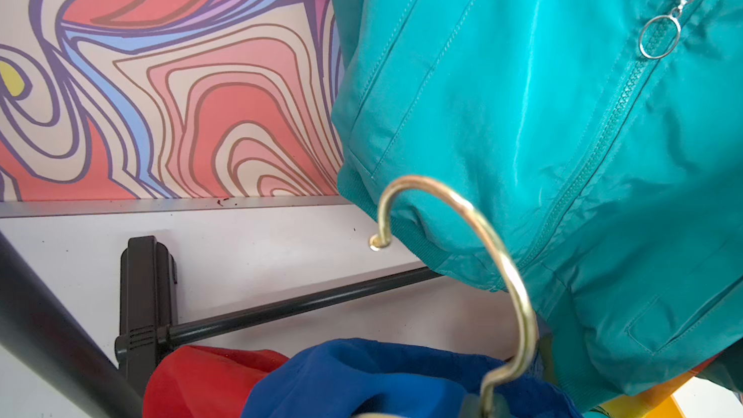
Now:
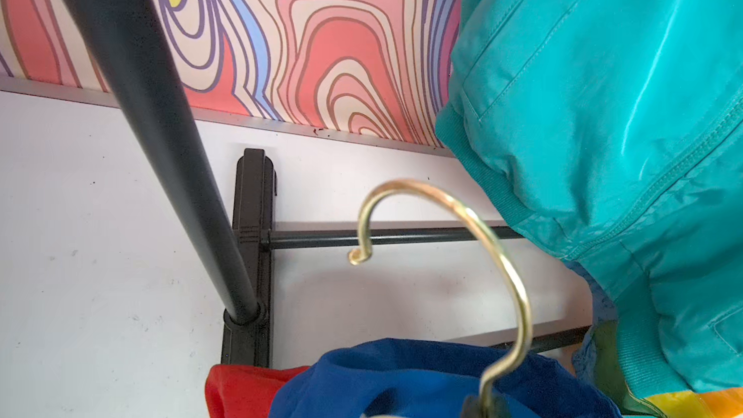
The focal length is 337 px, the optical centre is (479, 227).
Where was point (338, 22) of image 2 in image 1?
[226, 88]
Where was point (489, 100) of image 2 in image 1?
[376, 158]
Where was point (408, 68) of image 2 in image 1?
[313, 123]
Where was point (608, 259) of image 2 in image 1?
[535, 281]
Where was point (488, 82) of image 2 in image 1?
[371, 141]
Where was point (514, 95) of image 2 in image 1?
[400, 150]
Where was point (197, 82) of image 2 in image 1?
[61, 173]
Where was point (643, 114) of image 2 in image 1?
[526, 147]
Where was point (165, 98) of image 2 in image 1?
out of view
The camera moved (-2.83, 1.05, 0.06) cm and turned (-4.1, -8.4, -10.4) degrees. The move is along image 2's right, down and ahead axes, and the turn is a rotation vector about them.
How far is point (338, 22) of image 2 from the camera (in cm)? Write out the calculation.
In image 1: (226, 88)
Lens distortion: small, but non-square pixels can throw off triangulation
Depth by eye ≈ 42.0 cm
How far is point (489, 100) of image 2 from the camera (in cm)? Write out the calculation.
In image 1: (376, 158)
Lens distortion: small, but non-square pixels can throw off triangulation
Depth by eye ≈ 20.1 cm
